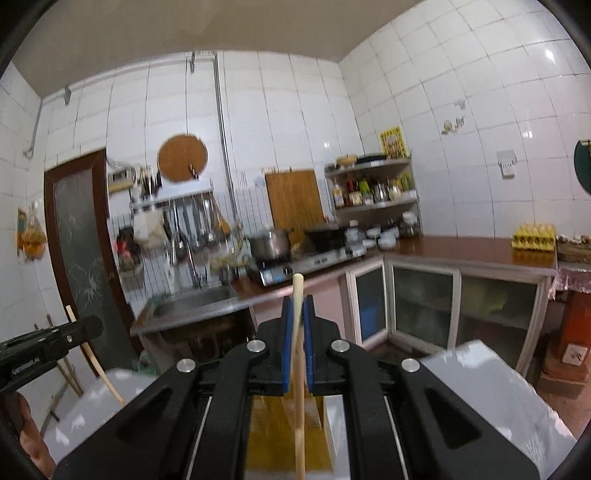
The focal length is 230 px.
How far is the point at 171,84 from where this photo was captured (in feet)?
4.161

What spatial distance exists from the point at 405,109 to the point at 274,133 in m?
1.120

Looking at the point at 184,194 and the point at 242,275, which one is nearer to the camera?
the point at 184,194

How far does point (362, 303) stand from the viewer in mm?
1373

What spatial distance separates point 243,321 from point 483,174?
1.768 meters

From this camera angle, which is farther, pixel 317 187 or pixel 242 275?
pixel 317 187

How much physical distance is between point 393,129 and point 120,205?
7.289ft

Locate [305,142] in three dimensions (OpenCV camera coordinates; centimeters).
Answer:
(7.5, -84.1, 179.5)

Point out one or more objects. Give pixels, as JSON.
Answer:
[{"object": "egg tray", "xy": [533, 240]}]

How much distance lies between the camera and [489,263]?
0.778 m

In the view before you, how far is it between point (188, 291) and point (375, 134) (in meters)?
2.030

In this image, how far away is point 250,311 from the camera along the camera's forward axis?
1.054 metres

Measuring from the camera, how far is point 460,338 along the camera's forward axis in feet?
3.177

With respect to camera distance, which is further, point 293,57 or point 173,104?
point 293,57

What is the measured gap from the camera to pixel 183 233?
4.279ft

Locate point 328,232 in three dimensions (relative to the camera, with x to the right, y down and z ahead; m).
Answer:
(0.201, -0.063, 1.431)

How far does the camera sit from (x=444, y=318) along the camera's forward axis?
3.479 ft

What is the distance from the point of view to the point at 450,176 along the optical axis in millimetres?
1342
